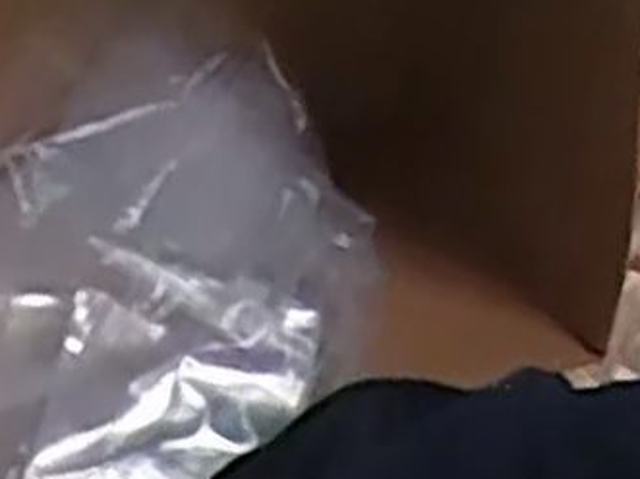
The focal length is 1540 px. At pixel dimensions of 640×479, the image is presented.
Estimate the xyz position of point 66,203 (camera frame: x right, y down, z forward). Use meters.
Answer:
(-0.074, -0.010, 0.447)

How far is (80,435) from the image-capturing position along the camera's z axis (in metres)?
0.419

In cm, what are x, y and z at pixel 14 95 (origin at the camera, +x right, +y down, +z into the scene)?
(-10.3, -4.9, 52.1)

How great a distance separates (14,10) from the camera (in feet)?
1.675

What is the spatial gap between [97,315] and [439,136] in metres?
0.138

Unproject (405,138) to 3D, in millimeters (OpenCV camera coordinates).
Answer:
(29, -34, 517)

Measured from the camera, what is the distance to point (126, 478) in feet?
1.375

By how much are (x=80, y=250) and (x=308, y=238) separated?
65 millimetres

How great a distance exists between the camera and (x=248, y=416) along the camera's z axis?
0.424 m

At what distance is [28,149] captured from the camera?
44.6 cm

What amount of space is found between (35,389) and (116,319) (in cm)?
2.9

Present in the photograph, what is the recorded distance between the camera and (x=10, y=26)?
1.683 ft

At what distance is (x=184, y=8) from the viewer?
0.499 metres

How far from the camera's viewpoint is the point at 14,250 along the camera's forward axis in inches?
17.49

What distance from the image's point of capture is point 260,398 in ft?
1.411
